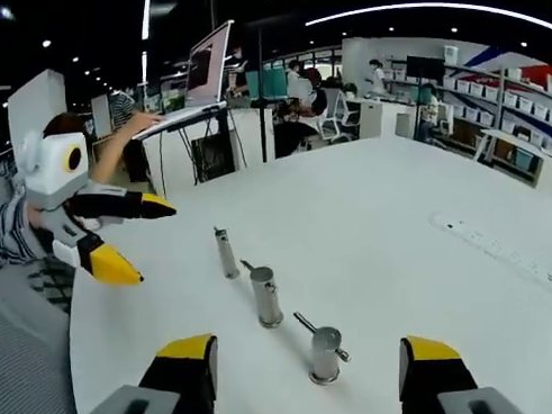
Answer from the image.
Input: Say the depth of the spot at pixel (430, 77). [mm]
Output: The camera is 2664 mm from the spot at pixel (430, 77).
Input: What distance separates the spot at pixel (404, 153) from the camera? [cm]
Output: Close to 72.0 cm.
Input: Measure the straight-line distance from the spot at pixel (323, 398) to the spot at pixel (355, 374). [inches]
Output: Around 1.5 in.
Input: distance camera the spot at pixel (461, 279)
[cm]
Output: Its depth is about 22.8 cm.
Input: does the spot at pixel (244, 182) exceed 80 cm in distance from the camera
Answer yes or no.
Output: No.
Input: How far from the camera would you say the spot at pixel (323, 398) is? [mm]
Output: I'd estimate 143 mm.
